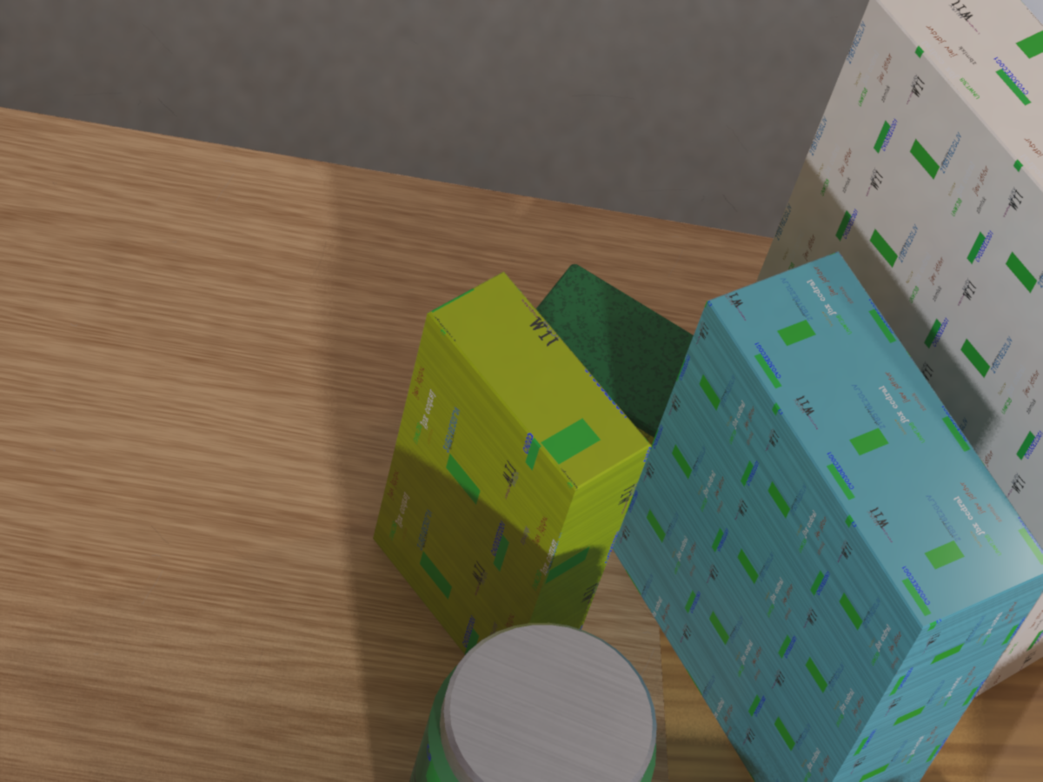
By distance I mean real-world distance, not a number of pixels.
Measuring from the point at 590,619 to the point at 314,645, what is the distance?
0.123 metres

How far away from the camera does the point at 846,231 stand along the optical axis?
1228mm

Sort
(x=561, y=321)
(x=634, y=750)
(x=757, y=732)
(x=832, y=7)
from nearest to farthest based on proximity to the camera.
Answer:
(x=634, y=750), (x=757, y=732), (x=561, y=321), (x=832, y=7)

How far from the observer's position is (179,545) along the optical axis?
50.22 inches

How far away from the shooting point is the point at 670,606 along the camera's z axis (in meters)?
1.273

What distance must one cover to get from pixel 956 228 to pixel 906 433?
0.300 ft

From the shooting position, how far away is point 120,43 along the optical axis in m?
1.738

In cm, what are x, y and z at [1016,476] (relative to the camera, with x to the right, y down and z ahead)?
(20.3, 3.5, 119.7)

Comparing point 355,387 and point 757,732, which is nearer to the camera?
point 757,732

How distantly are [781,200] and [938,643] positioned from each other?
0.736 meters

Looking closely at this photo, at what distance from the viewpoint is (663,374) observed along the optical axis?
1323 millimetres

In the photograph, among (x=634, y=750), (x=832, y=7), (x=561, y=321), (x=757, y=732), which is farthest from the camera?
(x=832, y=7)

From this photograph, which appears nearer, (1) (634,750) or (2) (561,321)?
(1) (634,750)

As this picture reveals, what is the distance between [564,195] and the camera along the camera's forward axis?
1.825 m

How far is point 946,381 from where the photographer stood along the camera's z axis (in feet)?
3.974

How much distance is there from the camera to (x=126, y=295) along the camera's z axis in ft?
4.398

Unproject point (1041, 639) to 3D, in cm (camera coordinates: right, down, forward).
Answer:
(22.9, 11.0, 128.6)

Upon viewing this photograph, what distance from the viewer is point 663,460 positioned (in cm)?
122.9

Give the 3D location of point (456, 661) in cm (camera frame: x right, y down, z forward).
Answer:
(-2.8, 11.7, 126.7)

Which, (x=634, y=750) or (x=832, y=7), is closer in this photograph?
(x=634, y=750)

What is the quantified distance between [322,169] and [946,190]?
358mm

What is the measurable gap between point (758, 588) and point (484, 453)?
0.128 metres

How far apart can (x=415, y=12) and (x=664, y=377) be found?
444 millimetres
